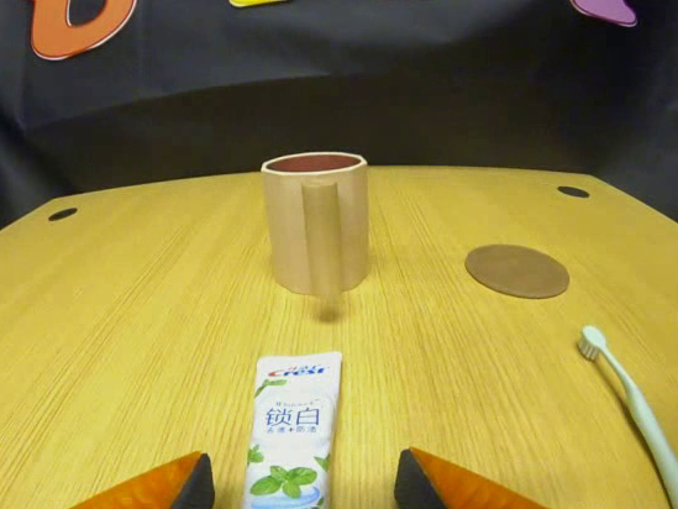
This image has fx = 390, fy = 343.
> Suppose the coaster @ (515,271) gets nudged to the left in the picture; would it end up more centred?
yes
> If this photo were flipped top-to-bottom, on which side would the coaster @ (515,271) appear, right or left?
right
